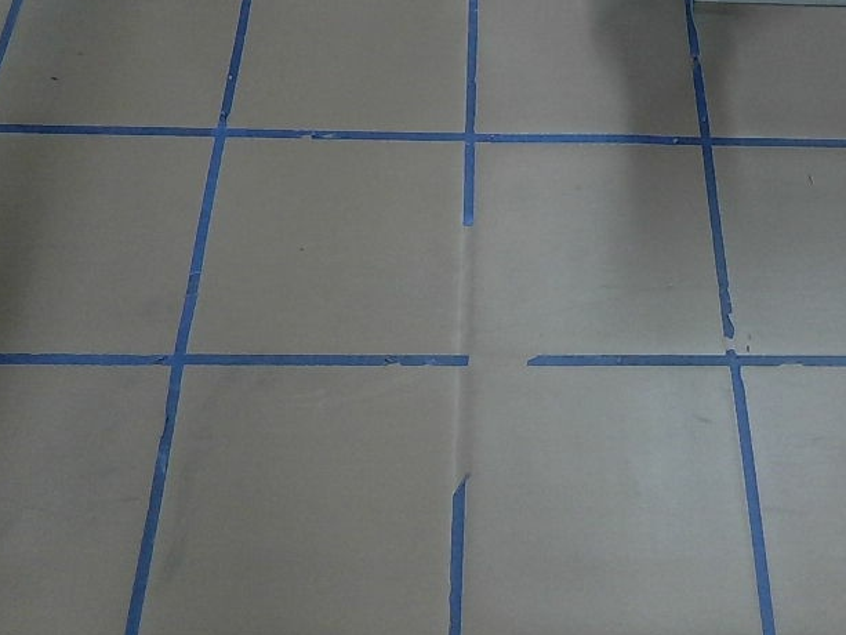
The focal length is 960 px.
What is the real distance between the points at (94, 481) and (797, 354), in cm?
60.9
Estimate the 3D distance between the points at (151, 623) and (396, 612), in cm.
18.7
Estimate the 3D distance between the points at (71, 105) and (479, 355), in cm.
49.2
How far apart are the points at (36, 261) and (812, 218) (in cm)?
73.1
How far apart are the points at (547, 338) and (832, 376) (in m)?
0.258
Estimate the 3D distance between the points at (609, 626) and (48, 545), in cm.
44.7
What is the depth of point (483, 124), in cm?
97.7
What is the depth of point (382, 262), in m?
0.899
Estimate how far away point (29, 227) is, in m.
0.898
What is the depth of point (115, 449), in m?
0.800
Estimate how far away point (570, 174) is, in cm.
95.3
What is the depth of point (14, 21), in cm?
101.9
